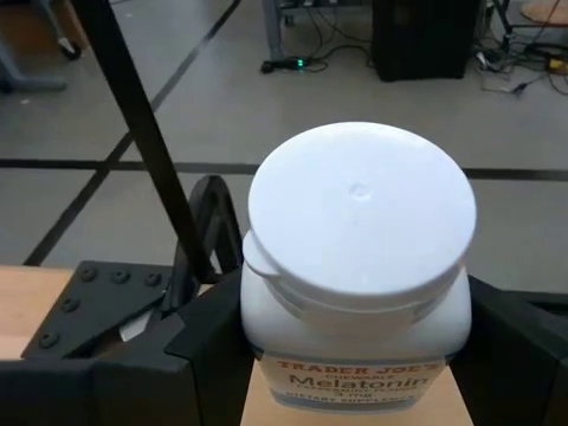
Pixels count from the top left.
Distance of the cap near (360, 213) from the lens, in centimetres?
around 6 centimetres
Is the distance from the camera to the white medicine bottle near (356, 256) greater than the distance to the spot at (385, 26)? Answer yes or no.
no
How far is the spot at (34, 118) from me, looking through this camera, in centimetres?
around 222 centimetres
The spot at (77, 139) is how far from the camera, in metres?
around 2.02 metres
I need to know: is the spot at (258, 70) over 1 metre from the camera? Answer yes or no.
yes
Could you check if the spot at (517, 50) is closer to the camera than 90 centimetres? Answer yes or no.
no
